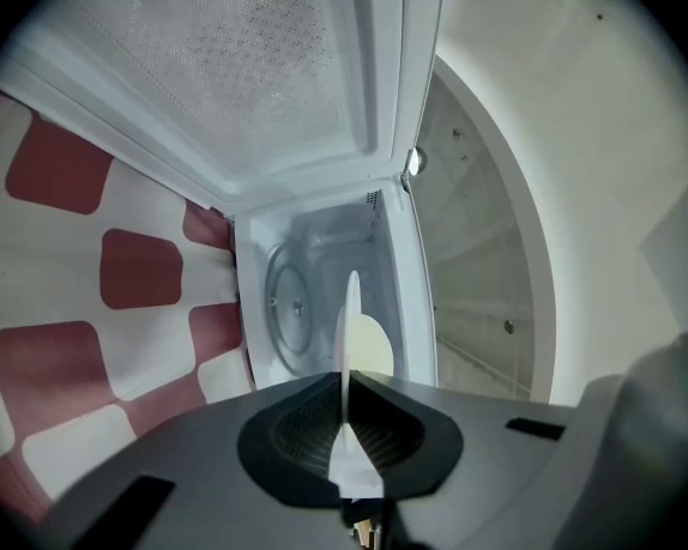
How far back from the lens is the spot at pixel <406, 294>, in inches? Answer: ~7.7in
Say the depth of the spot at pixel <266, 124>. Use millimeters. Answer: ~115mm
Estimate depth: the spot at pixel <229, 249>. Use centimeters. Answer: ~23.5cm
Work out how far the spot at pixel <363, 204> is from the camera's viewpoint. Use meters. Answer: ~0.243m
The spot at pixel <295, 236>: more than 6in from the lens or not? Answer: yes
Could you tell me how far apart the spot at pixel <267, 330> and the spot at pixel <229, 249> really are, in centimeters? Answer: ~12.9cm
